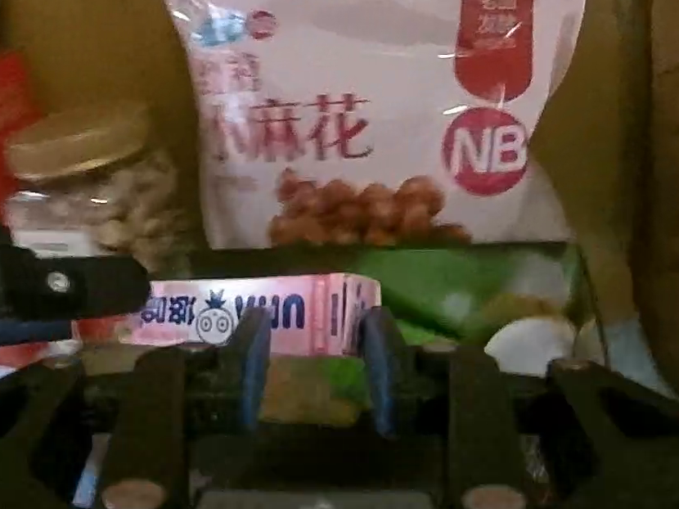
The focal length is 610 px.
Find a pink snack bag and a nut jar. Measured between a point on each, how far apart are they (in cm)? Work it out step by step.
Pink snack bag: at (377, 74), depth ≈ 29.3 cm
Nut jar: at (100, 188), depth ≈ 30.8 cm
Difference across the image ≈ 15.3 cm
Depth difference = 30.8 − 29.3 = 1.5 cm
Total distance = √(difference across the image² + depth difference²) = √(15.3² + 1.5²) = 15.4 cm
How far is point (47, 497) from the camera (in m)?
0.05
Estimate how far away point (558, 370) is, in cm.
8.4
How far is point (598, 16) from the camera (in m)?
0.30
